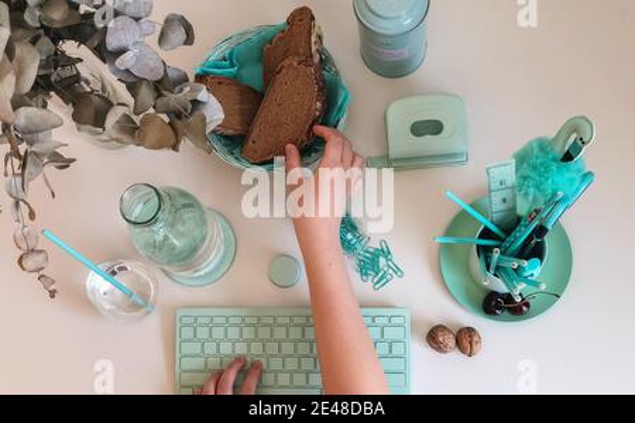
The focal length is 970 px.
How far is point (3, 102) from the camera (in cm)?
80.1
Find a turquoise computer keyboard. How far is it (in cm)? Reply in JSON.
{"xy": [278, 346], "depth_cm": 119.0}
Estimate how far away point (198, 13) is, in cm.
123.5
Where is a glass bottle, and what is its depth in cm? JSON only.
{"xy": [178, 233], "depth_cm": 115.4}
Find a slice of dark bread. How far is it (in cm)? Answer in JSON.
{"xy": [287, 110], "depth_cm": 113.0}
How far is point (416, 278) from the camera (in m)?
1.189
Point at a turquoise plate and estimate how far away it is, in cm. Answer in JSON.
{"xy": [479, 291], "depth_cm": 117.6}
